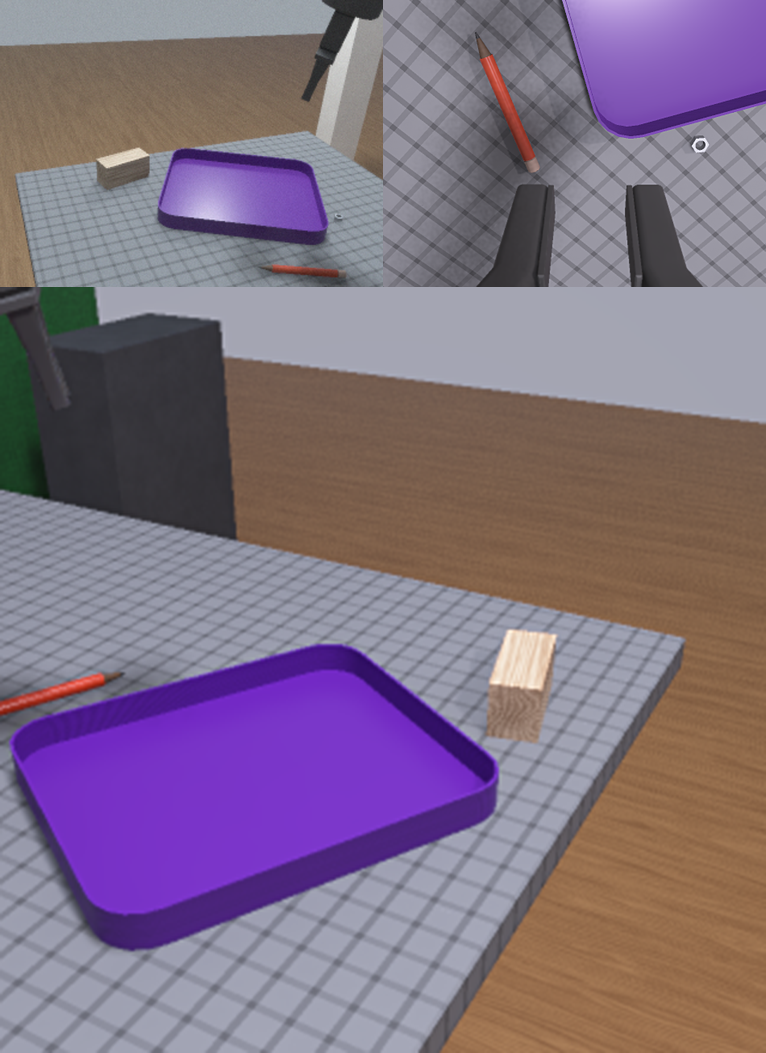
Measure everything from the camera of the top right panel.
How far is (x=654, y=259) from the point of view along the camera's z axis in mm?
105

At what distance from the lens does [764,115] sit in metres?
0.376

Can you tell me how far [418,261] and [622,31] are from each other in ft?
0.907

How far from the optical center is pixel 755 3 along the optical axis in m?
0.339

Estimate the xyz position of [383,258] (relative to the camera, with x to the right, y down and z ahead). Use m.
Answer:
(-0.175, 0.105, 0.421)

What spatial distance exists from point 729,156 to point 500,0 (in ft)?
0.757

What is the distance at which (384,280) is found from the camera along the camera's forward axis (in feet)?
1.411

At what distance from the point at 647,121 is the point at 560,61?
0.088 m

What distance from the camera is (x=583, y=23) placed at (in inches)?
13.50

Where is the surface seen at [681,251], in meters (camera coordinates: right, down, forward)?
(0.026, 0.026, 0.108)

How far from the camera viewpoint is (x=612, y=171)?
39.3cm

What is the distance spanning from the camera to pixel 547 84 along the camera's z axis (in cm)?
36.3

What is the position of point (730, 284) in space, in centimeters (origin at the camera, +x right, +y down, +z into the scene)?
(15.5, 13.9, 44.1)

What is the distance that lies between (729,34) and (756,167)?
0.124 meters

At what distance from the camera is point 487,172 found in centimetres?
39.1

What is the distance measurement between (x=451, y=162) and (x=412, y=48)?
98 mm

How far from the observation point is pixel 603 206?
0.406m
